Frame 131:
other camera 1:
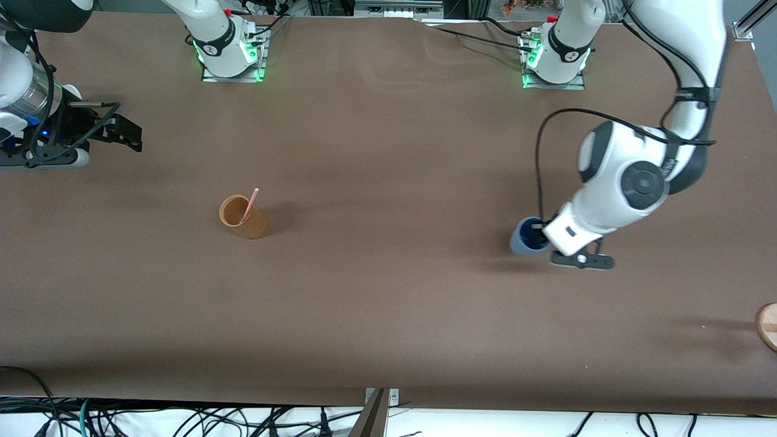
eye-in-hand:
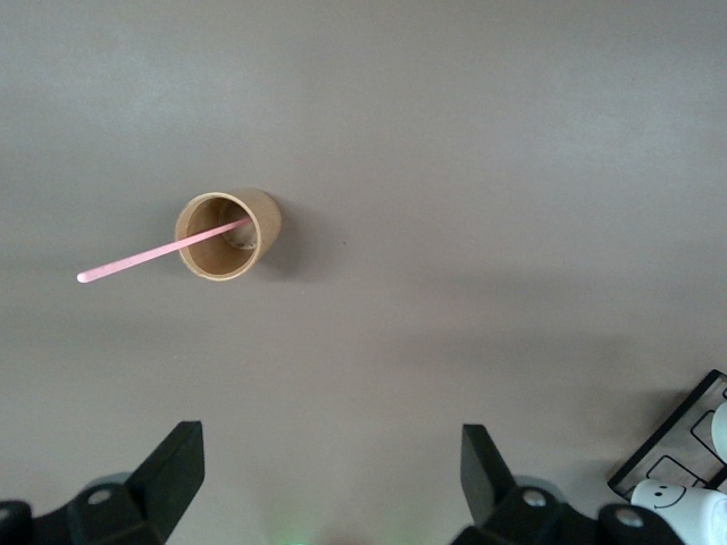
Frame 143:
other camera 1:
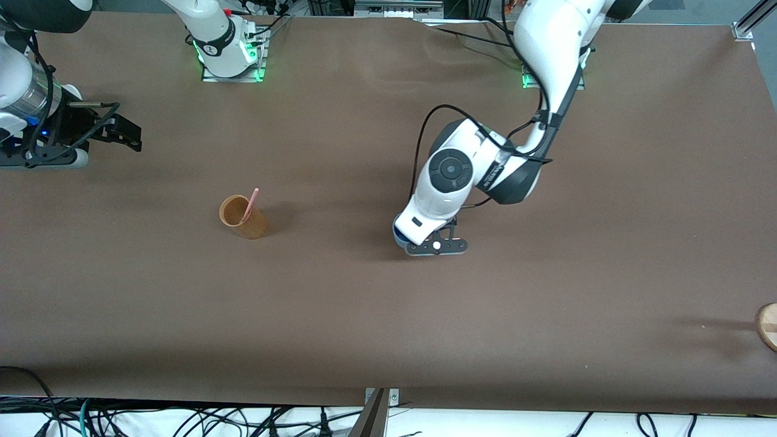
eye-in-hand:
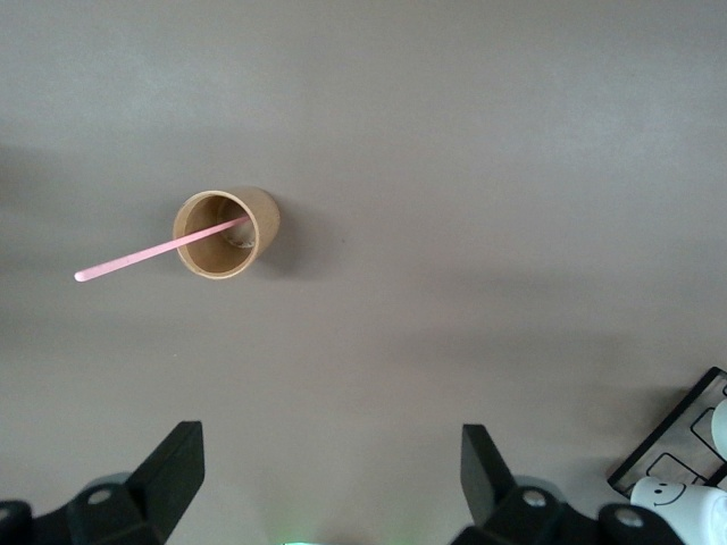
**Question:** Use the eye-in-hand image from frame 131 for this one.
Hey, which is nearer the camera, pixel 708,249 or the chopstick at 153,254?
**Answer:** chopstick at 153,254

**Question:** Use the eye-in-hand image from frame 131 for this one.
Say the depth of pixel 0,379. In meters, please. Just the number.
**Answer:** 0.564

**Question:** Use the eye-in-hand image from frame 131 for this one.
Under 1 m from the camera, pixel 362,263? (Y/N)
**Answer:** Y.

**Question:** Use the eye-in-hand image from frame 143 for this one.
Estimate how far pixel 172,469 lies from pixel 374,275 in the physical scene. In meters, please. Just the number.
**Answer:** 0.435

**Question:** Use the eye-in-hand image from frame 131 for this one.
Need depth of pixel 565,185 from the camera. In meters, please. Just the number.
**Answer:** 0.535

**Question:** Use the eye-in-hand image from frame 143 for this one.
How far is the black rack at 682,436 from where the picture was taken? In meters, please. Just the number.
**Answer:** 0.620

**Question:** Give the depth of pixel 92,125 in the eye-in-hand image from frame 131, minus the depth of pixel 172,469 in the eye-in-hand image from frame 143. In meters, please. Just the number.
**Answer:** 0.370

